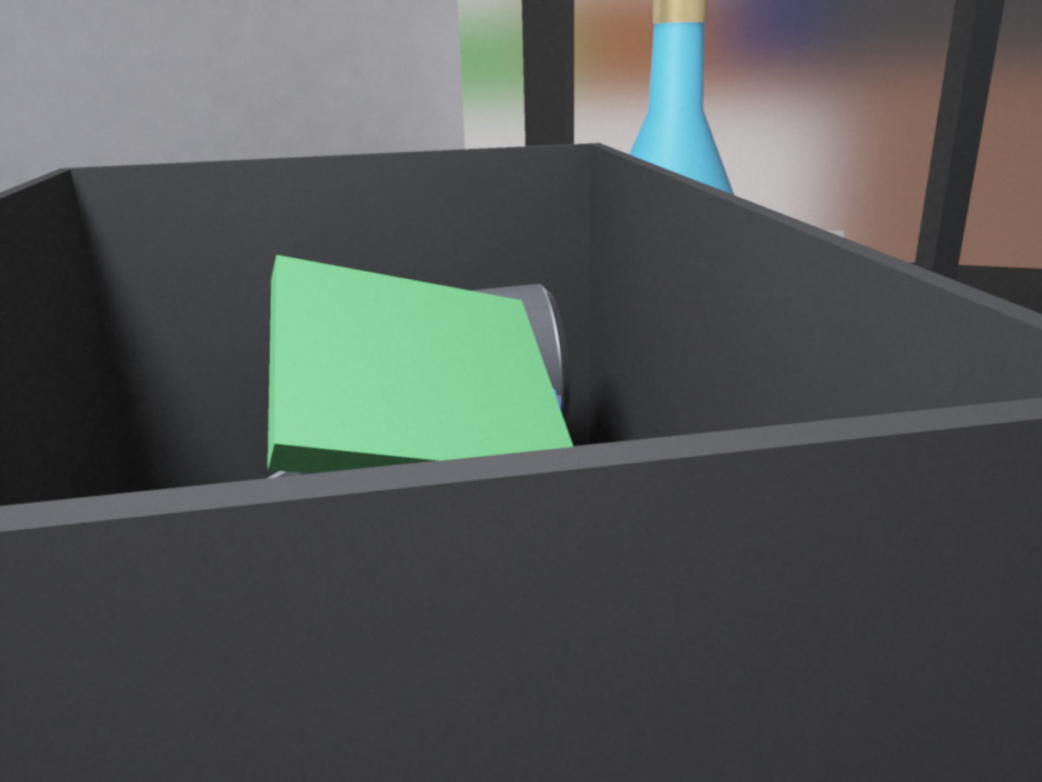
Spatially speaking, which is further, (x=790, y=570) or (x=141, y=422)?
(x=141, y=422)

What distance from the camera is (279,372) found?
23.4 cm

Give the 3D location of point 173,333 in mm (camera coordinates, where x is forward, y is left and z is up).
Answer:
(490, 203, 34)

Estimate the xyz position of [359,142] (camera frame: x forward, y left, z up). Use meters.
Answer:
(4.258, 0.817, 1.257)

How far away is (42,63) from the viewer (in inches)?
106.67

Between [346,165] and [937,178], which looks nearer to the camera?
[346,165]

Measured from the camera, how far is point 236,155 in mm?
3519

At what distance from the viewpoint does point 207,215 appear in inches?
18.45

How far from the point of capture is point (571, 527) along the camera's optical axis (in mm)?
121

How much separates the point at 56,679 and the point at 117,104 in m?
3.343

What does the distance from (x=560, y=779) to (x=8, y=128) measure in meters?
3.110

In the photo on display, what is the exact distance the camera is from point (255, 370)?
0.507 m

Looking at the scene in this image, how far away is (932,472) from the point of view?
0.423 feet

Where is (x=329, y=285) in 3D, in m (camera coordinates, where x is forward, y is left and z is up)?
(0.275, 0.063, 0.035)

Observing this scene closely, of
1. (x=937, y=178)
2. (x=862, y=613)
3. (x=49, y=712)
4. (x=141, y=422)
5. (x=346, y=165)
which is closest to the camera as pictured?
(x=49, y=712)

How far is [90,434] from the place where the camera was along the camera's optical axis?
44.2 centimetres

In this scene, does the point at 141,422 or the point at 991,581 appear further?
the point at 141,422

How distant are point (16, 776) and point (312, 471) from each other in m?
0.109

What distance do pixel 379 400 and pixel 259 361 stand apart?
0.952ft

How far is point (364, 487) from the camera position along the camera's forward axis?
0.114 m

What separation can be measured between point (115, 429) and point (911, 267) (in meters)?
0.429

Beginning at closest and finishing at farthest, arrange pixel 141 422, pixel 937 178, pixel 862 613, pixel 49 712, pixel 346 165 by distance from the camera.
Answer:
pixel 49 712
pixel 862 613
pixel 346 165
pixel 141 422
pixel 937 178

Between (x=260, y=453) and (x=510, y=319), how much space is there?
287 mm
